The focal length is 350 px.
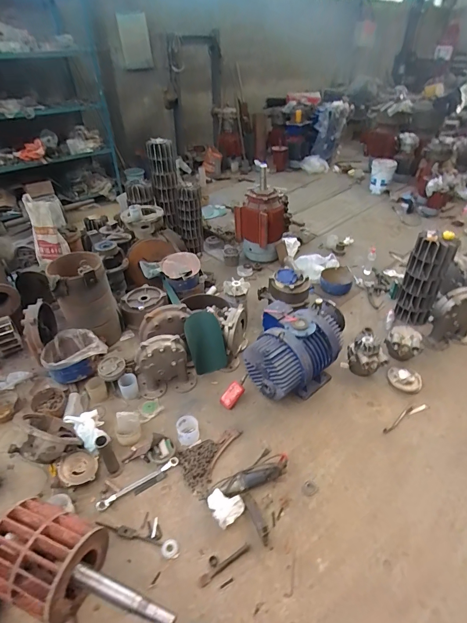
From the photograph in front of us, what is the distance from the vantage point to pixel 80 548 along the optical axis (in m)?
1.10

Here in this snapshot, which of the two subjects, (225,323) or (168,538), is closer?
(168,538)

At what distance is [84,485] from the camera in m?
1.49

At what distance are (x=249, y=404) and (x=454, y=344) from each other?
1.33 m

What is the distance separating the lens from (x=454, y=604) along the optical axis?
1.16 metres

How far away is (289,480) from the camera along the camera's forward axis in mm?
1502

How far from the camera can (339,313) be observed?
6.632 feet

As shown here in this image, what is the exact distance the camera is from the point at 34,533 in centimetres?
111.4

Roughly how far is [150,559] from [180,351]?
2.813ft

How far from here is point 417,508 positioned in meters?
1.39

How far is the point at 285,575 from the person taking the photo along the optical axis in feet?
4.05

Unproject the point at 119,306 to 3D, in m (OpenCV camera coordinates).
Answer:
(-0.747, -0.033, 2.290)

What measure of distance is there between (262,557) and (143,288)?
5.561 ft

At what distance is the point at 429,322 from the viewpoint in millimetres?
2106

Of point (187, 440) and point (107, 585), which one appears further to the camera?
point (187, 440)

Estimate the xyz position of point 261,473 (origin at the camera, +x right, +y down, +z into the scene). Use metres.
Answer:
(0.119, 0.681, 1.466)

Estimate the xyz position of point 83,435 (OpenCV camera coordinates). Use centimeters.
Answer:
(-66.6, 55.0, 154.8)

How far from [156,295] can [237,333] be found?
763 millimetres

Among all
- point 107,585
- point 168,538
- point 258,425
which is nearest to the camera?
point 107,585

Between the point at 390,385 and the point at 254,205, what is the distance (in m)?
1.61

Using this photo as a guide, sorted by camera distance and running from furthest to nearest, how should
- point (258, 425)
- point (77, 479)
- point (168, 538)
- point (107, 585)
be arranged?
point (258, 425)
point (77, 479)
point (168, 538)
point (107, 585)

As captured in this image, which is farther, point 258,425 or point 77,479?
point 258,425

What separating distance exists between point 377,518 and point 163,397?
43.31 inches
